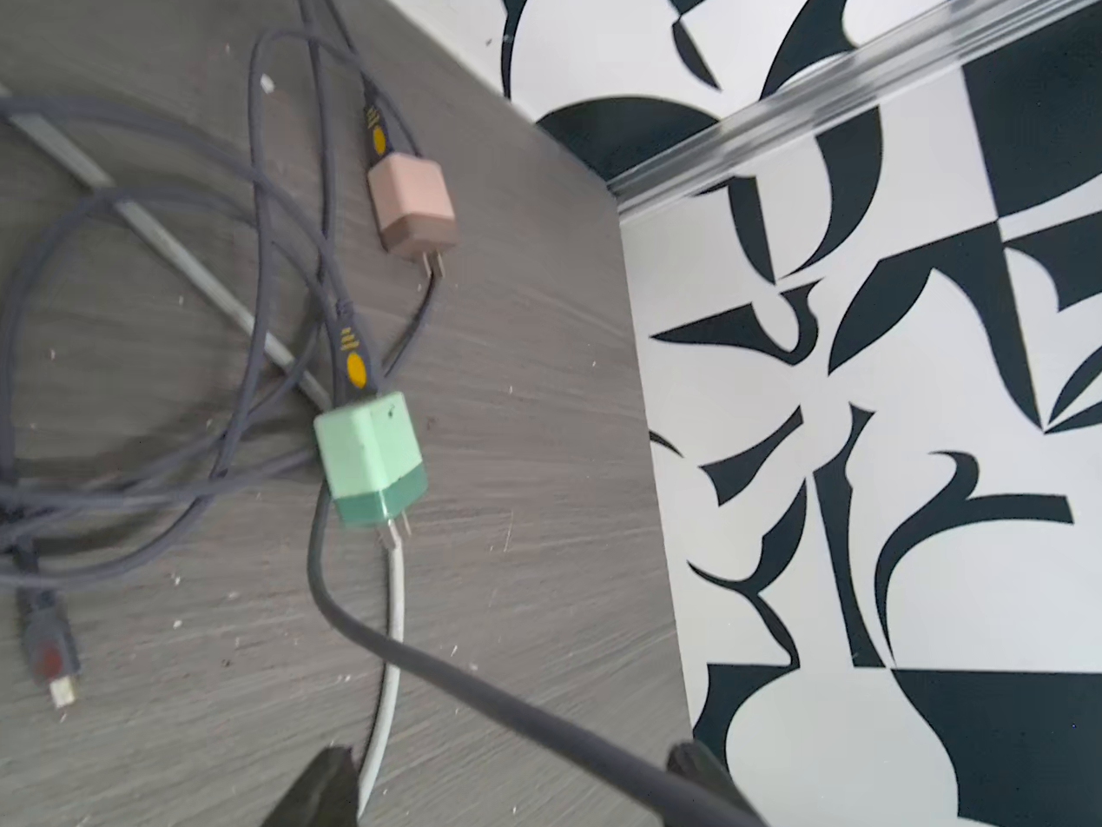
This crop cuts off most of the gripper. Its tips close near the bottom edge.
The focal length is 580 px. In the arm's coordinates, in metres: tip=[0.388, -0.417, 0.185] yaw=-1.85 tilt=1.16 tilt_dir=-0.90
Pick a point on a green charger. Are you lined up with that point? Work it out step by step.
Green charger: pixel (366, 433)
Spot straight below the gripper: (93, 740)
Gap right in the image ≈ 0.057 m
Gap up in the image ≈ 0.107 m
Image right, in the arm's axes = (cos(yaw), sin(yaw)) = (cos(-1.85), sin(-1.85)) = (-0.276, -0.961)
Image up, in the arm's axes = (-sin(yaw), cos(yaw)) = (0.961, -0.276)
Move = gap right × image right + gap up × image up = 0.057 × (-0.276, -0.961) + 0.107 × (0.961, -0.276) = (0.087, -0.084) m
New position = tip + move = (0.388, -0.417) + (0.087, -0.084) = (0.475, -0.501) m
Distance to move = √(0.087² + (-0.084)²) = 0.121 m
Lined up (within 0.02 m)? 0.121 ≥ 0.02, so no
